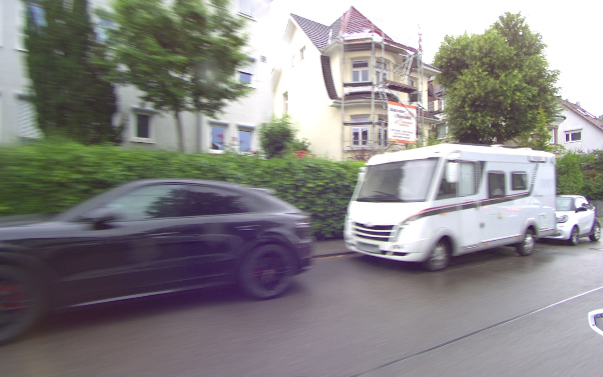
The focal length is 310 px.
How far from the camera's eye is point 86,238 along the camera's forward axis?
3.29m

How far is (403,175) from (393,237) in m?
3.19

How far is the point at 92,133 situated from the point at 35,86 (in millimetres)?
1434

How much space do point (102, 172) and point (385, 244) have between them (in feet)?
19.5

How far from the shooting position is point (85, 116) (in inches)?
290

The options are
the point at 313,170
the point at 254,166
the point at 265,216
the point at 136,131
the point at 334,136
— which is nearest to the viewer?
the point at 265,216

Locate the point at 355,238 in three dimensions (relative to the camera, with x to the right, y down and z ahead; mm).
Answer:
(1151, 1004, 6801)

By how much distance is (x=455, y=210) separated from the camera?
6308 mm

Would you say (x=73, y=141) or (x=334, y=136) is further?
(x=334, y=136)

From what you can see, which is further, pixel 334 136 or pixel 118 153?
pixel 334 136

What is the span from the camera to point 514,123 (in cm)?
2152

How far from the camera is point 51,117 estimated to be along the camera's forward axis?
7135 mm

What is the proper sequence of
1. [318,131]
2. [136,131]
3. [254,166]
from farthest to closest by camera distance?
[318,131] > [136,131] > [254,166]

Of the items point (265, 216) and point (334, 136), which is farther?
point (334, 136)

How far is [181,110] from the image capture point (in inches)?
395

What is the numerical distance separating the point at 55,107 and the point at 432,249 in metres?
8.81

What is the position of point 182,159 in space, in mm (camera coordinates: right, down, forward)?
(-2865, -717, 7300)

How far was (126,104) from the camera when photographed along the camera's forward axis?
33.4 feet

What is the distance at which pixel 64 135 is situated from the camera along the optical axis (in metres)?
7.25

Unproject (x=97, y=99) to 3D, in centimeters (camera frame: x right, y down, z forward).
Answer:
(-501, -214, 752)

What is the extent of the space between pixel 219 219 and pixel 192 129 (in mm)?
8219

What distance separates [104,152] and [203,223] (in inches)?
164

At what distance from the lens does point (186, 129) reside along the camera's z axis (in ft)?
36.8
